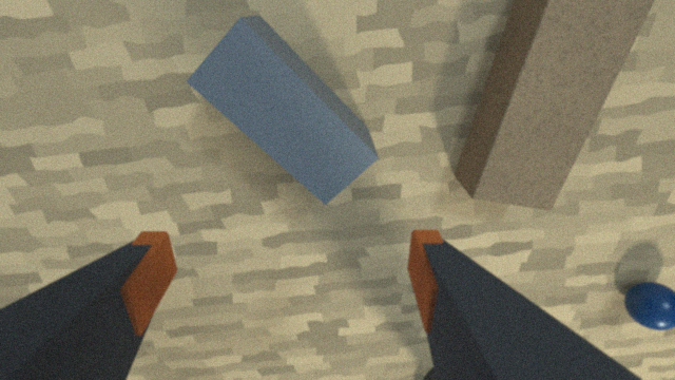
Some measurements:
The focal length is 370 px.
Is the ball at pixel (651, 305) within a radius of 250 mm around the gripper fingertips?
No
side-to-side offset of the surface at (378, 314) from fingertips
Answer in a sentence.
Seen from the wrist camera, the surface at (378, 314) is offset from the fingertips by 59 mm to the right.
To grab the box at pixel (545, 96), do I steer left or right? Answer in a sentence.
To reach the box at pixel (545, 96), the hand has to go right.
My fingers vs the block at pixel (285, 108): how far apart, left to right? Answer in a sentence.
The horizontal offset in the image from the tool tip to the block at pixel (285, 108) is 12 mm to the left.
